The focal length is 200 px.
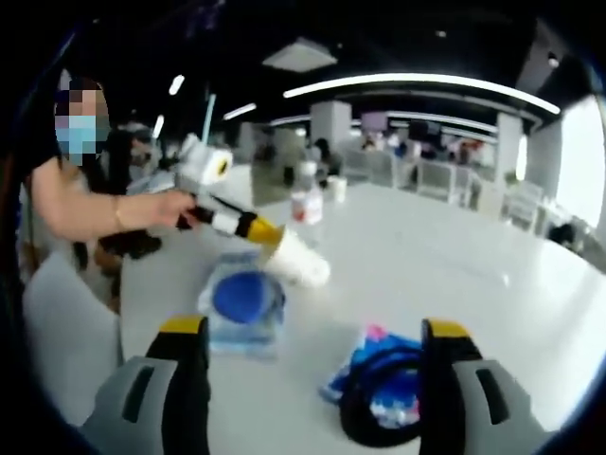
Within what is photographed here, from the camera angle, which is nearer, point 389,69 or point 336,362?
point 336,362

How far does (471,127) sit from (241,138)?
6.33m

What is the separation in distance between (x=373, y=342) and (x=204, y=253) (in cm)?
37.7

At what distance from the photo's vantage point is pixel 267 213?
24.73 inches

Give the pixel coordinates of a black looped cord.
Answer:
(383,384)

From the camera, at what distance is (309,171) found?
0.36 meters

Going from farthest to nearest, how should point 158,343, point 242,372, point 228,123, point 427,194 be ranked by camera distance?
point 228,123, point 427,194, point 242,372, point 158,343

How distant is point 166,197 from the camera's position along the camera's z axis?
0.23 meters

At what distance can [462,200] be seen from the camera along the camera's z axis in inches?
80.86

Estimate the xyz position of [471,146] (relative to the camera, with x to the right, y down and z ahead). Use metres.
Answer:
(4.033, -2.179, 3.581)

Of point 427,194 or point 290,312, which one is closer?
point 290,312

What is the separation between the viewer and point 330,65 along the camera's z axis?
2.65 meters

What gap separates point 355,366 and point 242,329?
0.14 metres

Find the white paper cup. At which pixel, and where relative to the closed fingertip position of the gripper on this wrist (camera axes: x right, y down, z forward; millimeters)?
(295, 263), offset (-32, -15, 133)

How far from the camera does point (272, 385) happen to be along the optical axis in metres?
0.16

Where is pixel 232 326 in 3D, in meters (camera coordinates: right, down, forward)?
(-0.103, 0.122, 0.226)

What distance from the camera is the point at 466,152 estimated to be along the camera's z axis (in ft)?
12.21

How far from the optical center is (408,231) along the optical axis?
19.88 inches

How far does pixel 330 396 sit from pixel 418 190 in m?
2.38
